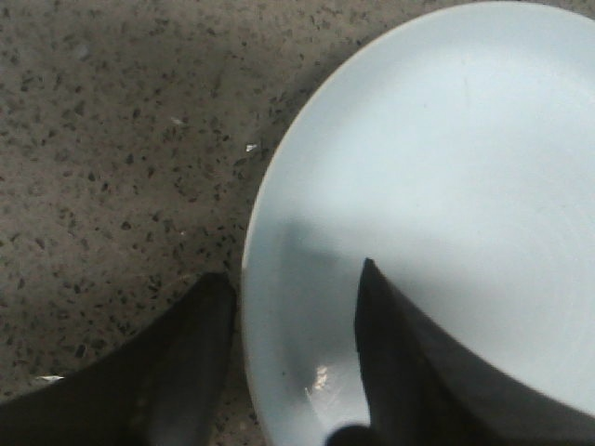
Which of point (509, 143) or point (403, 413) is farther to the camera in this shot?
point (509, 143)

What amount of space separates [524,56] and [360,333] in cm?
11.6

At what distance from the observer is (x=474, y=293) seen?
6.28 inches

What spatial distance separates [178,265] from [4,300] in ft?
0.160

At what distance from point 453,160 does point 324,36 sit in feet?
0.205

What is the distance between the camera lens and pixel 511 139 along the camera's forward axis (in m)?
0.168

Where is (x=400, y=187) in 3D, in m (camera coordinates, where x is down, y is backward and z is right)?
(-0.005, -0.158, 0.035)

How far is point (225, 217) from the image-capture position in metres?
0.145

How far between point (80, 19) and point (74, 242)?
68 mm

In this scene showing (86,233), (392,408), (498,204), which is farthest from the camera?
(498,204)

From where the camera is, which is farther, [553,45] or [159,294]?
[553,45]

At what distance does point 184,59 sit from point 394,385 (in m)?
0.113

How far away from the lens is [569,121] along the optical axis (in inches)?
6.82

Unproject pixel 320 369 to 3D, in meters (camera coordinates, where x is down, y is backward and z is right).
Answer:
(0.054, -0.147, 0.007)

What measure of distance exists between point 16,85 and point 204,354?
0.324 ft

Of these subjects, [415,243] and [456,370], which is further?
[415,243]

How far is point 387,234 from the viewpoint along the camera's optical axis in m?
0.155

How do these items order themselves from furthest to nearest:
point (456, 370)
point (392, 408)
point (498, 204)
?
point (498, 204)
point (392, 408)
point (456, 370)

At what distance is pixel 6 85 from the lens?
0.136 metres

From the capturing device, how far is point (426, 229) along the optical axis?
0.519 ft

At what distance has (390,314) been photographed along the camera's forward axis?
0.338 ft

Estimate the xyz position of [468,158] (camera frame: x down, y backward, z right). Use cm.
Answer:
(-1.6, -16.4, 6.1)

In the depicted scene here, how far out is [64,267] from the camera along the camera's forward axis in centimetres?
13.5
